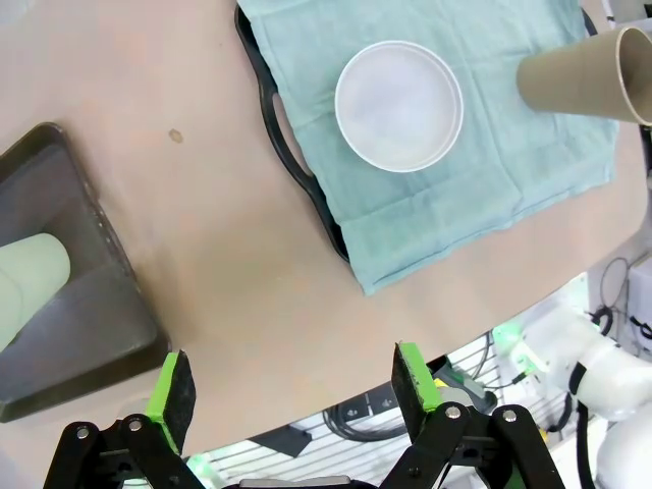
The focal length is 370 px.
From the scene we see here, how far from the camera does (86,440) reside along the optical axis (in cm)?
7.8

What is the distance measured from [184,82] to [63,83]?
0.462 ft

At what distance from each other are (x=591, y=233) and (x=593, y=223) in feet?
0.048

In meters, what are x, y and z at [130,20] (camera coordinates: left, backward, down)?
(0.193, -0.285, -0.229)

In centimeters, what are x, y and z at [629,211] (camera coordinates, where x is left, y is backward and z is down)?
(-45.9, -42.0, -5.8)

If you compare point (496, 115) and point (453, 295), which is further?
point (453, 295)

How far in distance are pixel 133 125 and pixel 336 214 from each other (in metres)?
0.219

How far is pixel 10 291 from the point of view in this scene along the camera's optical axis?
0.222 metres

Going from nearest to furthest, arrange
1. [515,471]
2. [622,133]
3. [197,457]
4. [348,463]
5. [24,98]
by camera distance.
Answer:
1. [515,471]
2. [24,98]
3. [622,133]
4. [197,457]
5. [348,463]

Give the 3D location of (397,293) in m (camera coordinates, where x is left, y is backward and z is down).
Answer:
(-0.081, -0.401, 0.048)

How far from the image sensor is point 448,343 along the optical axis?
42.9 centimetres

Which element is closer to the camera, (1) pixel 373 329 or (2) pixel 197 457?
(1) pixel 373 329

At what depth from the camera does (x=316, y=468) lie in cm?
64.8

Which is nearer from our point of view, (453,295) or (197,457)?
(453,295)

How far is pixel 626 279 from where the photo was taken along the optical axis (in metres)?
1.604

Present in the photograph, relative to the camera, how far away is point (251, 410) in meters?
0.421

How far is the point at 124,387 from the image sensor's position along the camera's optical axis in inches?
15.46

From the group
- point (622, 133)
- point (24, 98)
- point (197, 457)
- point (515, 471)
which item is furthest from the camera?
point (197, 457)

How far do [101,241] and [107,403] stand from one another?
0.223 metres

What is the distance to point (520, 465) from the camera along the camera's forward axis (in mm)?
74

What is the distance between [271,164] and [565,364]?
21.12 inches

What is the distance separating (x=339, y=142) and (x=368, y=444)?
22.53 inches

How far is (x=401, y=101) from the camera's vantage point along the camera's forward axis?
317 mm
